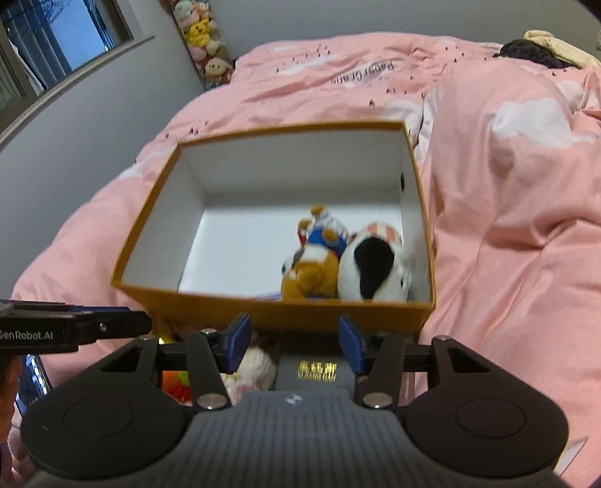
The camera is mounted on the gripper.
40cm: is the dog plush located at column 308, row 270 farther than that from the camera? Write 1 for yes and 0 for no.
0
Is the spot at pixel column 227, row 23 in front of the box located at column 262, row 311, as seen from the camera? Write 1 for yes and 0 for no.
0
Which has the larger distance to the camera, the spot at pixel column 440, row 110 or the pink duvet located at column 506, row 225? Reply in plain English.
Looks like the spot at pixel column 440, row 110.
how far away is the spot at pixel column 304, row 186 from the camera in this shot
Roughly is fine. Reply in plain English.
Maybe 39cm.
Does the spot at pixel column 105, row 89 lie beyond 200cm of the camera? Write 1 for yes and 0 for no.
0
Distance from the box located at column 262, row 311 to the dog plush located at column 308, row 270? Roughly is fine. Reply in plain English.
About 6cm.
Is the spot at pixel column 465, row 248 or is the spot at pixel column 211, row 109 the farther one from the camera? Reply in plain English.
Farther: the spot at pixel column 211, row 109
